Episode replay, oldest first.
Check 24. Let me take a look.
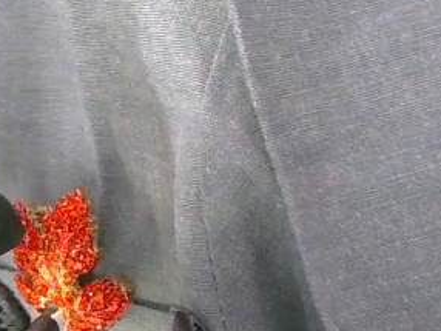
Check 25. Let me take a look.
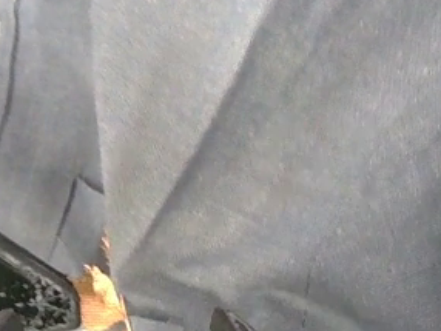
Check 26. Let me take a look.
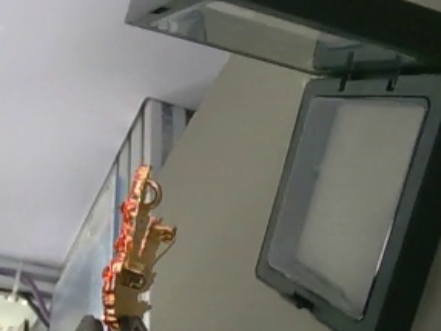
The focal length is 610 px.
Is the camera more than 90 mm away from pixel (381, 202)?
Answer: yes
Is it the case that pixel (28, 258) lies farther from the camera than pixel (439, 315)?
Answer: yes
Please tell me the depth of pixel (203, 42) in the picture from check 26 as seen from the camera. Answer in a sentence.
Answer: The distance between the lens and pixel (203, 42) in the picture from check 26 is 190 mm.
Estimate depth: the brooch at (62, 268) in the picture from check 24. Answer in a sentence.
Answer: The estimated depth of the brooch at (62, 268) in the picture from check 24 from the camera is 152 mm.
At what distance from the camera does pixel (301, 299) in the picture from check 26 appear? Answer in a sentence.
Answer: From where the picture was taken, pixel (301, 299) in the picture from check 26 is about 180 mm away.
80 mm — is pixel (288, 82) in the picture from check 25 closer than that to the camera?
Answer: no
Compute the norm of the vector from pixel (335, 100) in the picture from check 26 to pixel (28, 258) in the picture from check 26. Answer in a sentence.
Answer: Measured in 3D, the distance from pixel (335, 100) in the picture from check 26 to pixel (28, 258) in the picture from check 26 is 502 mm.
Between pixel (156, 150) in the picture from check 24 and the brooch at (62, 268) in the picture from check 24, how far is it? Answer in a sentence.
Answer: The brooch at (62, 268) in the picture from check 24 and pixel (156, 150) in the picture from check 24 sit about 44 mm from each other.
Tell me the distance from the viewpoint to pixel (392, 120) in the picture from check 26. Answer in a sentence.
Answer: The camera is separated from pixel (392, 120) in the picture from check 26 by 167 mm.
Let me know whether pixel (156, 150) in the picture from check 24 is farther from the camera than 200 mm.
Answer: no
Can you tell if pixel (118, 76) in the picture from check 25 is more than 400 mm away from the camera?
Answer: no
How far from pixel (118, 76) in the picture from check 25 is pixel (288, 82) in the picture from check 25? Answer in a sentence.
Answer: The 3D distance between pixel (288, 82) in the picture from check 25 and pixel (118, 76) in the picture from check 25 comes to 50 mm.
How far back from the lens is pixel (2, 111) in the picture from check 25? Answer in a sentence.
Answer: Looking through the camera, pixel (2, 111) in the picture from check 25 is about 233 mm away.
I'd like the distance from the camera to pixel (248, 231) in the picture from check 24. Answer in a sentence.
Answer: Seen from the camera, pixel (248, 231) in the picture from check 24 lies at a depth of 117 mm.
